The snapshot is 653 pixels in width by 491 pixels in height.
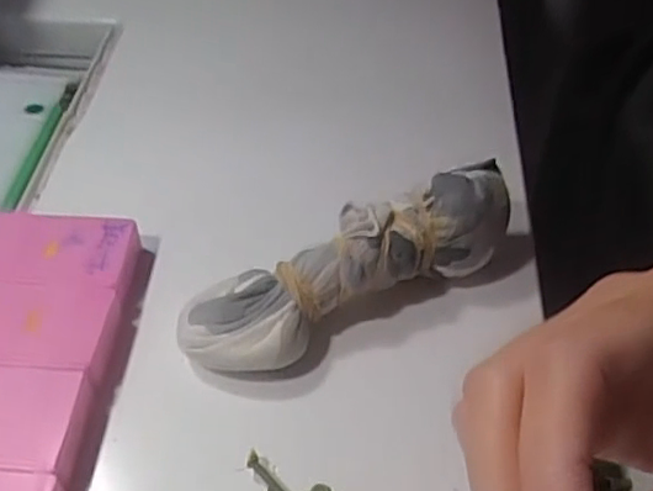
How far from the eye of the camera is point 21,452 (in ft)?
0.852

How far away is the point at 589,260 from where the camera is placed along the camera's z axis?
1.023 meters

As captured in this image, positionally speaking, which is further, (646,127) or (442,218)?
(646,127)

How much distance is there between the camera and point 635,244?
100.5 cm

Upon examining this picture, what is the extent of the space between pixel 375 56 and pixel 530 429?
523 mm

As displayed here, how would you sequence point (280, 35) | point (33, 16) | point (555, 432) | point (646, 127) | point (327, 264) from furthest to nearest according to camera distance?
1. point (646, 127)
2. point (280, 35)
3. point (33, 16)
4. point (327, 264)
5. point (555, 432)

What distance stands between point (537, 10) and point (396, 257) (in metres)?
0.508

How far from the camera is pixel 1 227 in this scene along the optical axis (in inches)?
13.57

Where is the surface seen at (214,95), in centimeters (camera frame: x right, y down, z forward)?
(-9.1, -11.9, 62.1)

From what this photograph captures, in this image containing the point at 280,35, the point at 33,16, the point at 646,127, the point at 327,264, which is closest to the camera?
the point at 327,264

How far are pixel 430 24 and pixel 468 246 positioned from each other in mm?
349

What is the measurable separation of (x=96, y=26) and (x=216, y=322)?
0.982 feet

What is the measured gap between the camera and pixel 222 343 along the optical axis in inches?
11.60

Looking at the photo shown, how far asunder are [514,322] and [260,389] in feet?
0.395

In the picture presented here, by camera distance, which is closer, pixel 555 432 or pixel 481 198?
pixel 555 432

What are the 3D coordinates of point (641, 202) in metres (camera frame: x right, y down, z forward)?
(0.422, -0.053, 0.988)

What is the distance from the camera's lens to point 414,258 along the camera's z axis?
1.043 feet

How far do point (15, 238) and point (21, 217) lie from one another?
0.013 metres

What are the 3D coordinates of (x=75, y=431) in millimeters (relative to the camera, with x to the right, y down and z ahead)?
(-96, 71, 272)

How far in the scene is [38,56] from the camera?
51.8cm

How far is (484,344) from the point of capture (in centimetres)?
33.3

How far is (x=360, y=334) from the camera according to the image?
1.063ft

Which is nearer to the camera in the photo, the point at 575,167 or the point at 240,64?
the point at 240,64
